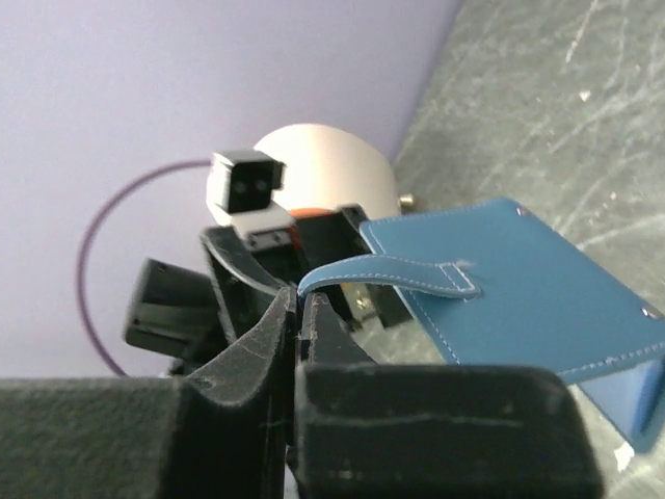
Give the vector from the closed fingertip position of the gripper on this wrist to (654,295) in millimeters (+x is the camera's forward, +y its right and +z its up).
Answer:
(226, 275, -20)

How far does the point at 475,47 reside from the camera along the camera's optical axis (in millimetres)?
702

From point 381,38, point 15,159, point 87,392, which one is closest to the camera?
point 87,392

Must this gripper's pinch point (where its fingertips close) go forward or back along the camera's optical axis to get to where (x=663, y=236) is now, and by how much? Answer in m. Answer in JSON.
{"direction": "forward", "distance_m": 0.235}

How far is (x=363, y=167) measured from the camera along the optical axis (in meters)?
0.592

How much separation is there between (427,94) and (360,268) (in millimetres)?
689

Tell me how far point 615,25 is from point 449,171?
25.2 cm

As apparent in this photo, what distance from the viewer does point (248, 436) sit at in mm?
48

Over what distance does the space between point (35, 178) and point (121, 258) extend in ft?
0.502

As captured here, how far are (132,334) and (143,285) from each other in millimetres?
42

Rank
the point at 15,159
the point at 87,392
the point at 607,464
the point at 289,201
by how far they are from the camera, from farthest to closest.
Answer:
the point at 15,159 → the point at 289,201 → the point at 607,464 → the point at 87,392

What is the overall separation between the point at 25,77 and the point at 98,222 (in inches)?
8.00

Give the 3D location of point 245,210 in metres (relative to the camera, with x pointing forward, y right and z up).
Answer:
(0.337, -0.065, 0.029)

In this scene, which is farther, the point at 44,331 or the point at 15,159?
the point at 44,331

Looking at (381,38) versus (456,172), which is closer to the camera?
(456,172)

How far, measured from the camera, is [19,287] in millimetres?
612

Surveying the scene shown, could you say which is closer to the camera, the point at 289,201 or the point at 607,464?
the point at 607,464

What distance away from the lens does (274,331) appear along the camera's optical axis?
0.349ft

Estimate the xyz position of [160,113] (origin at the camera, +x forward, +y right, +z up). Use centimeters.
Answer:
(63.8, -24.7, 19.4)

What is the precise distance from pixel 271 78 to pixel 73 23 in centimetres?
27.3

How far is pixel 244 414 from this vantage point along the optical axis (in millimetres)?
43

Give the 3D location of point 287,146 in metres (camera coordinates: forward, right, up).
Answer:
(0.584, -0.059, 0.134)

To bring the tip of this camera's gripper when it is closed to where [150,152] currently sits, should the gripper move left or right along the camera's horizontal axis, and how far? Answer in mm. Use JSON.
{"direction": "left", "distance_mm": 255}

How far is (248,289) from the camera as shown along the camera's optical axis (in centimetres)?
27.8

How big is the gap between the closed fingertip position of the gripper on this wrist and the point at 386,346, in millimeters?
513

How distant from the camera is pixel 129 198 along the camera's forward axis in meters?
0.645

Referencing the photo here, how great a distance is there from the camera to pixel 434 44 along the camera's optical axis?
2.632 feet
